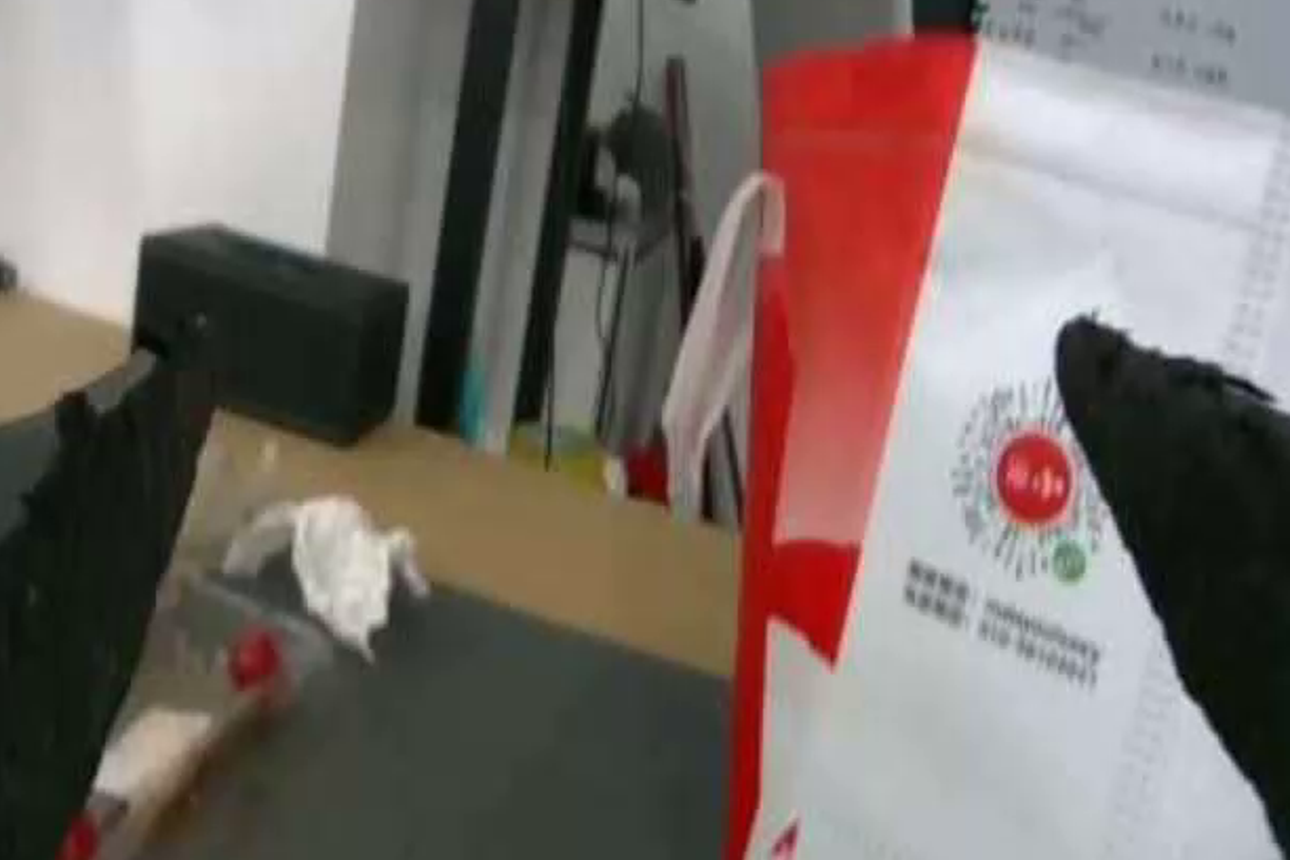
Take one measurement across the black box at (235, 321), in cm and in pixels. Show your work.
Actual size: about 22.1 cm
Edge pixels: (137, 291), (397, 372)
Size in the image = sqrt((397 - 137)^2 + (372 - 291)^2) = 272 px
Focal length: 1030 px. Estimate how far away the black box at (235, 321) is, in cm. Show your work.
Distance = focal length * actual size / size in the image = 1030 * 22.1 / 272 = 83.7 cm
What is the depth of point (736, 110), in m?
3.124
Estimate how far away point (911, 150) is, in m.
0.342
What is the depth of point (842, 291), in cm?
35.9
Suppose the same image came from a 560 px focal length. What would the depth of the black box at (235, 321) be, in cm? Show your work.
Distance = focal length * actual size / size in the image = 560 * 22.1 / 272 = 45.5 cm
